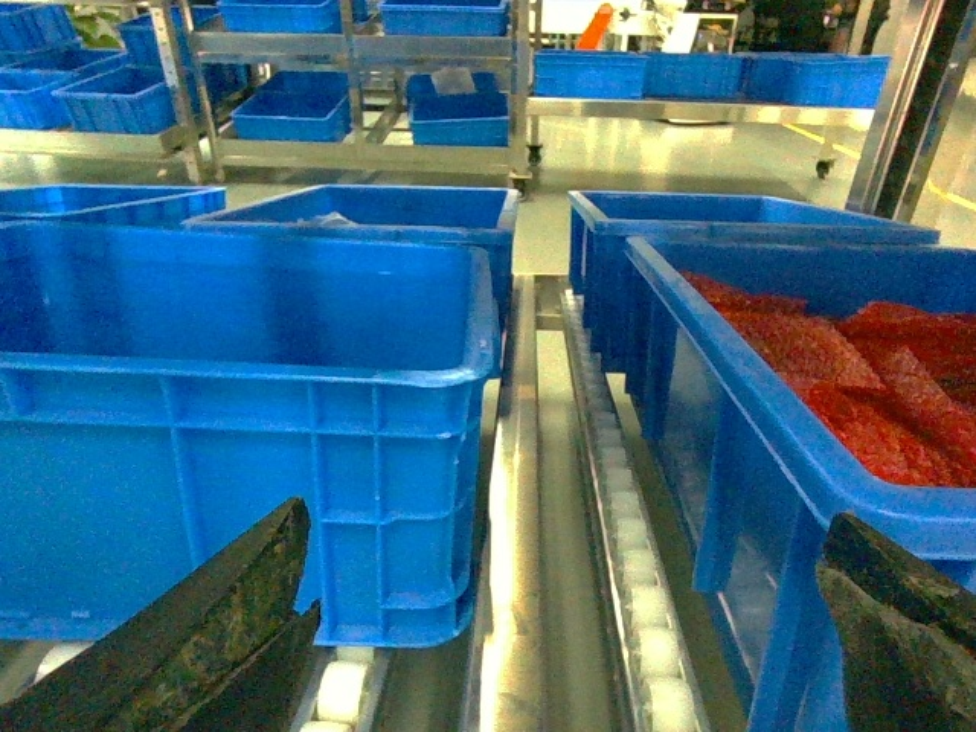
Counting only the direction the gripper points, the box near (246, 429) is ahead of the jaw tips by 0.146m.
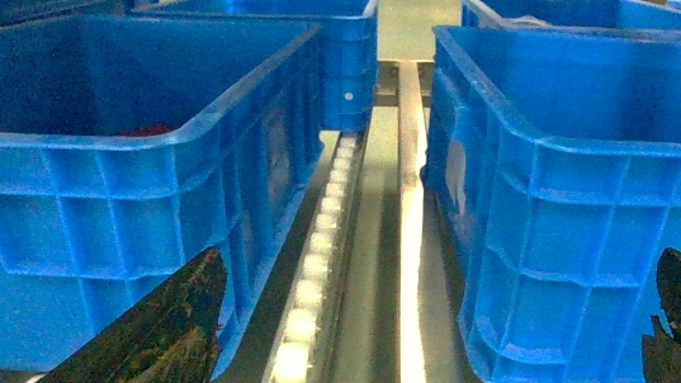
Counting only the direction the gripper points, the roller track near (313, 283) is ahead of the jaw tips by 0.232m.
